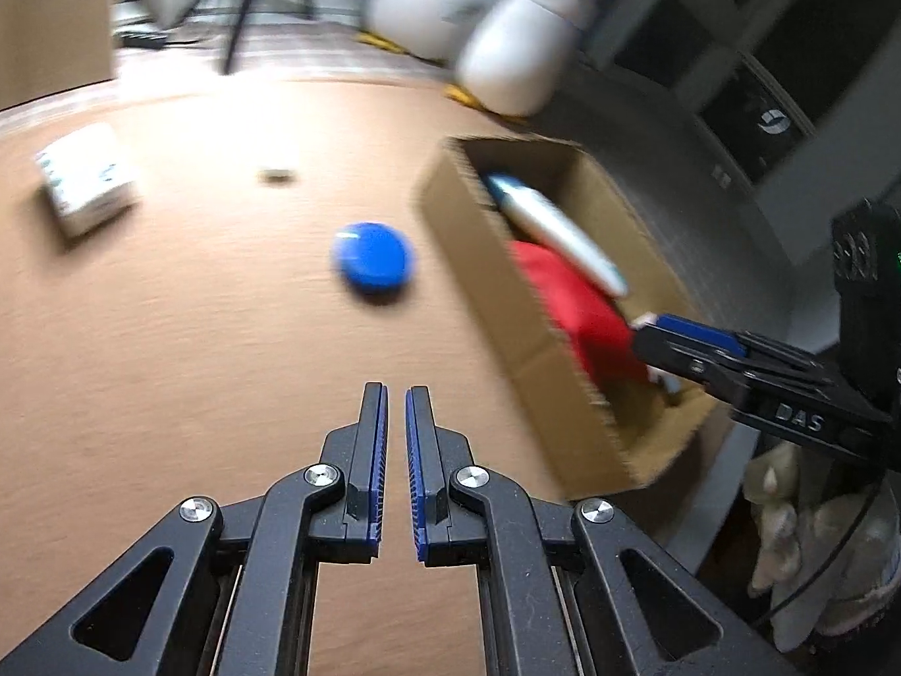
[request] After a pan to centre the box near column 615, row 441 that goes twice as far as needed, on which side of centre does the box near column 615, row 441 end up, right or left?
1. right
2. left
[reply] 2. left
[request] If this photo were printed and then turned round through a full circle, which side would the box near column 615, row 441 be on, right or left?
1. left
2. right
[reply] 2. right
